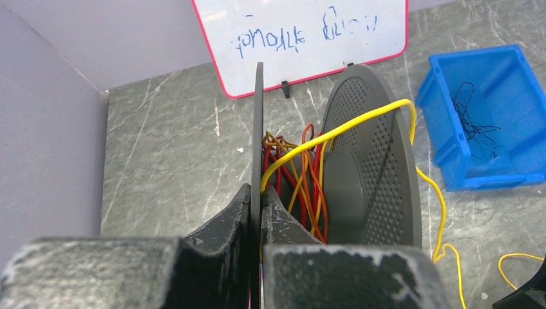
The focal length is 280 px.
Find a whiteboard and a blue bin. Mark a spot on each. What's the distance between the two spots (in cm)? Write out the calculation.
Whiteboard: at (310, 37), depth ≈ 58.3 cm
Blue bin: at (480, 99), depth ≈ 57.2 cm
Difference across the image ≈ 37.9 cm
Depth difference = 58.3 − 57.2 = 1.1 cm
Straight-line distance = √(difference across the image² + depth difference²) = √(37.9² + 1.1²) = 37.9 cm
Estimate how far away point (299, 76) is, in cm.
62.7
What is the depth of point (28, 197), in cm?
46.9
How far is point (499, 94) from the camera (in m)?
0.53
